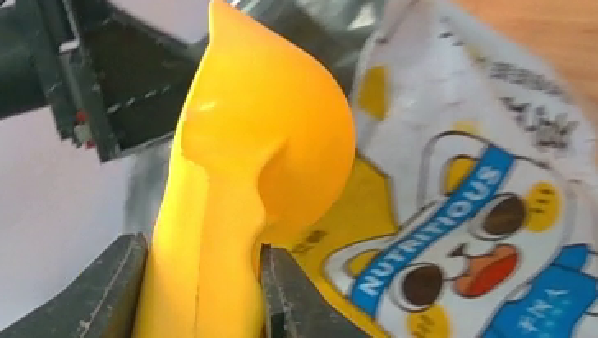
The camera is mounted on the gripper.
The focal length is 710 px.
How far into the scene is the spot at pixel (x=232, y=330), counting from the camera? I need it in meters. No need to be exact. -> 0.11 m
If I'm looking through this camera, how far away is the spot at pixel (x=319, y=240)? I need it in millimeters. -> 298 mm
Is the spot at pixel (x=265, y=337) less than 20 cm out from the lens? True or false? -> True
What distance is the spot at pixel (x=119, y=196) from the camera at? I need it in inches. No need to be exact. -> 37 in
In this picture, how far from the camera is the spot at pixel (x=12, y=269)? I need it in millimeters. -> 861 mm
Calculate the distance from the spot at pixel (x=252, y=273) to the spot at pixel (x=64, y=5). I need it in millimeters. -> 233 mm
